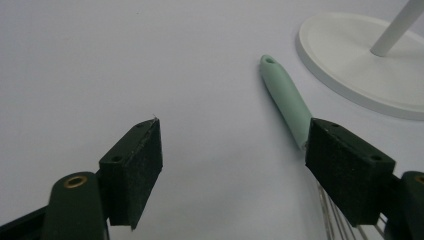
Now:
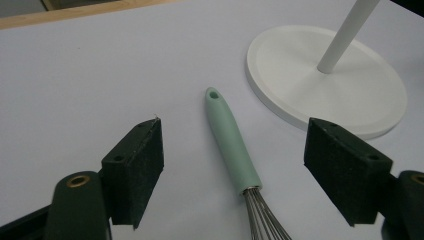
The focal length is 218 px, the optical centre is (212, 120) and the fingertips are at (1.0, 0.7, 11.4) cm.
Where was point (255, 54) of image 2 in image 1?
[307, 32]
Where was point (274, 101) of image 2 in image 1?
[328, 73]
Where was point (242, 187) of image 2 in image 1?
[304, 139]
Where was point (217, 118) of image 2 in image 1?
[275, 78]
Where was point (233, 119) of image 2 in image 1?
[291, 80]
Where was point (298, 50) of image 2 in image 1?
[350, 34]
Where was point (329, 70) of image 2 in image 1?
[383, 54]
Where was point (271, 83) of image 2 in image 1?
[324, 58]
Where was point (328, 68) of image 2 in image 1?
[382, 52]
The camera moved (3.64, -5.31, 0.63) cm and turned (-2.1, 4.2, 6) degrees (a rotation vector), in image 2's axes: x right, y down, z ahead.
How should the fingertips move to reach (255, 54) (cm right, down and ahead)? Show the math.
Match in image 1: (307, 32)
Lens distortion: small
Corrected for the turn = (307, 32) rotated by (2.1, -4.2, -6) degrees = (280, 17)
Disparity in y = 17 - 54 = -37 px
Pixels from centre = 17 - 120 = -103 px
Depth = (focal length * move down - pixels from centre * move ahead) / disparity = (218 * (-5.31) - (-103) * 0.63) / (-37) = (-1157.58 - (-64.89)) / (-37) = -1092.69 / (-37) = 29.5 cm
Right of the camera = (x - centre x) * depth / focal length = (255 - 212) * 29.5 / 218 = 5.8 cm
Down from the camera = (y - centre y) * depth / focal length = (54 - 120) * 29.5 / 218 = -8.9 cm
Offset = (right, down, depth) - fingertips = (5.8, -8.9, 29.5) - (1.0, 0.7, 11.4) = (4.8, -9.6, 18.1) cm
Would closing now pinch that exact spot? no
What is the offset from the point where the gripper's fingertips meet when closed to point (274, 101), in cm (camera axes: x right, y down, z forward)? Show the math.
Match in image 1: (328, 73)
Lens distortion: small
Corrected for the turn = (328, 73) rotated by (2.1, -4.2, -6) degrees = (303, 56)
Disparity in y = 56 - 101 = -45 px
Pixels from centre = 56 - 120 = -64 px
Depth = (focal length * move down - pixels from centre * move ahead) / disparity = (218 * (-5.31) - (-64) * 0.63) / (-45) = (-1157.58 - (-40.32)) / (-45) = -1117.26 / (-45) = 24.8 cm
Right of the camera = (x - centre x) * depth / focal length = (274 - 212) * 24.8 / 218 = 7.1 cm
Down from the camera = (y - centre y) * depth / focal length = (101 - 120) * 24.8 / 218 = -2.2 cm
Offset = (right, down, depth) - fingertips = (7.1, -2.2, 24.8) - (1.0, 0.7, 11.4) = (6.1, -2.9, 13.4) cm
Would closing now pinch that exact spot? no
